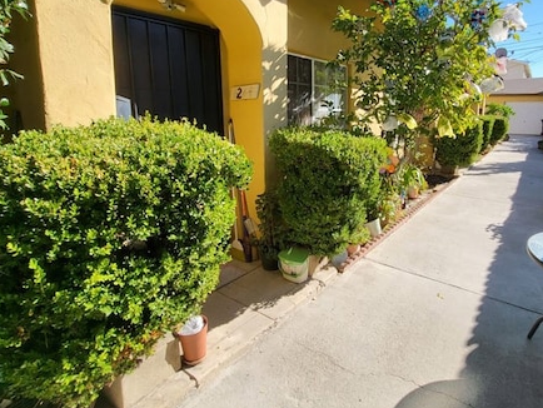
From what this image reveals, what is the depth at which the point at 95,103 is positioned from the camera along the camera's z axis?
111 inches

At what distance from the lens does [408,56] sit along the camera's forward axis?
442cm

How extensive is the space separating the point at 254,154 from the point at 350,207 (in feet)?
4.97

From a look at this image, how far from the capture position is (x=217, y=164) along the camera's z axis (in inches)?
88.8

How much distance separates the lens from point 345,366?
2935 millimetres

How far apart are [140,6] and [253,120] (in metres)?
1.84

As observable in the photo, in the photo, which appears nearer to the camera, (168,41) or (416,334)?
(416,334)

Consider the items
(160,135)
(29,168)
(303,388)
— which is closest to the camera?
(29,168)

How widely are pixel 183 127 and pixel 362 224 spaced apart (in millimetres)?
2566

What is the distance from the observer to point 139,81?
13.2 feet

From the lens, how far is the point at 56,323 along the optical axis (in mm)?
2105

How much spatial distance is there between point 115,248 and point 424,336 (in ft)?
9.30

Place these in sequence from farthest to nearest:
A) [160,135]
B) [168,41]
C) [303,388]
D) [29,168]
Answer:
[168,41] > [303,388] > [160,135] > [29,168]

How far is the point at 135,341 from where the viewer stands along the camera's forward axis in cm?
235

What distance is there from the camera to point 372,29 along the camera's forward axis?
4665mm

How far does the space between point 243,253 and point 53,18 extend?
11.2 ft

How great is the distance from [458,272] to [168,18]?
16.7ft

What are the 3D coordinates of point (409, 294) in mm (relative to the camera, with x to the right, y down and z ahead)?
(1690, 1074, 3827)

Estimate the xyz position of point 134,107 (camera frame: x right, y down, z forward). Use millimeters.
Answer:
(-1617, -1204, 4052)

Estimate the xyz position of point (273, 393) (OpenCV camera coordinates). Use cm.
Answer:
(5, 147, 276)

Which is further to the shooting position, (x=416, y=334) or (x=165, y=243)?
(x=416, y=334)

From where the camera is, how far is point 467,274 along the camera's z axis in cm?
414

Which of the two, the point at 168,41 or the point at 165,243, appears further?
the point at 168,41
